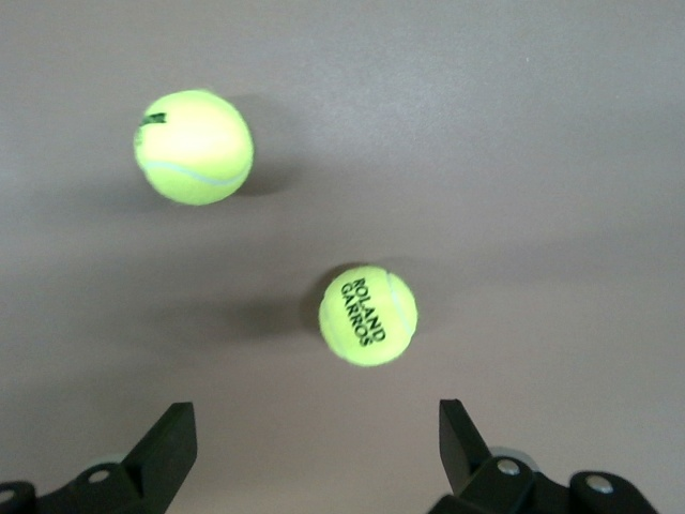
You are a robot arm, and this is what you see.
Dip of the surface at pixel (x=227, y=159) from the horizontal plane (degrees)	40
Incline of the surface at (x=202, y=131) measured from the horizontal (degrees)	23
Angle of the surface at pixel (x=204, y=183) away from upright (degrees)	57
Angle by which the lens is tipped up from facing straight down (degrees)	16
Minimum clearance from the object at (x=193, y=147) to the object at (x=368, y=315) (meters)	0.09
